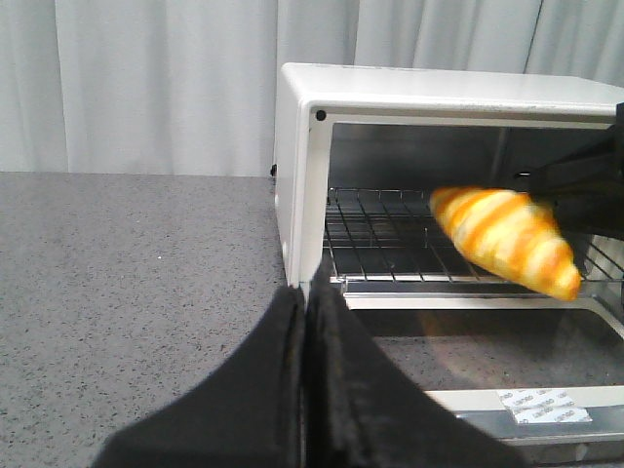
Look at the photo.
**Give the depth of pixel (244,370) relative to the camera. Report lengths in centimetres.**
7.6 cm

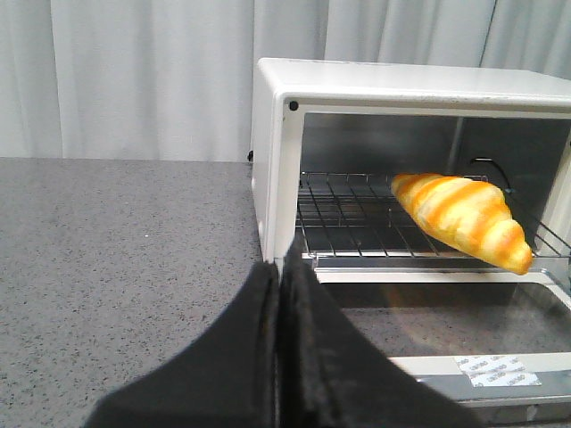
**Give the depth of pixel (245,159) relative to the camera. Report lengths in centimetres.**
79.5 cm

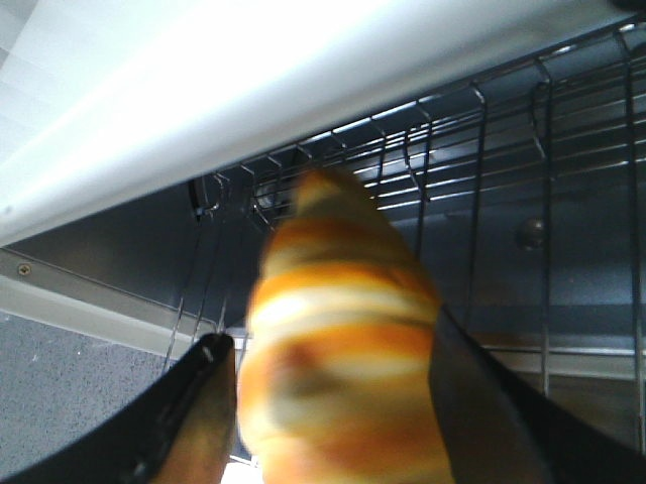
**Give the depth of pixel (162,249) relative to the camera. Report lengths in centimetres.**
27.9 cm

